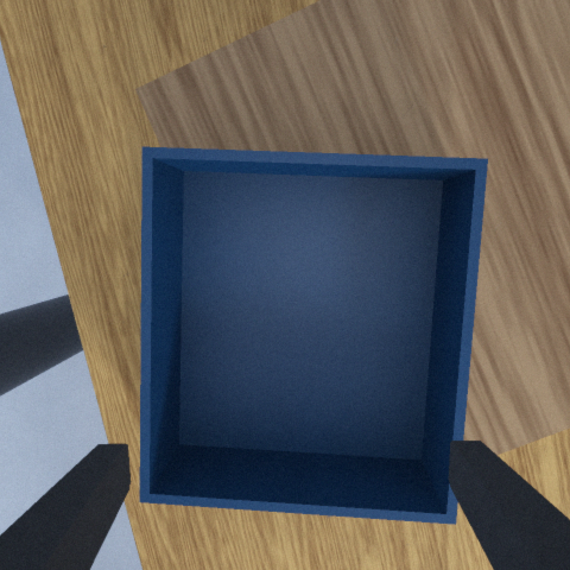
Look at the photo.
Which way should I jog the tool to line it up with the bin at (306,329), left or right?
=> Right
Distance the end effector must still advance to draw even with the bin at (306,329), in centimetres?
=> About 20.5 centimetres
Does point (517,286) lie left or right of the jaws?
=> Right
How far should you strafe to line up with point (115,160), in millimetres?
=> 112 millimetres left
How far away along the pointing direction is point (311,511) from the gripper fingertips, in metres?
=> About 0.135 metres
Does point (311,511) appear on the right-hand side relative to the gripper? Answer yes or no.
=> Yes
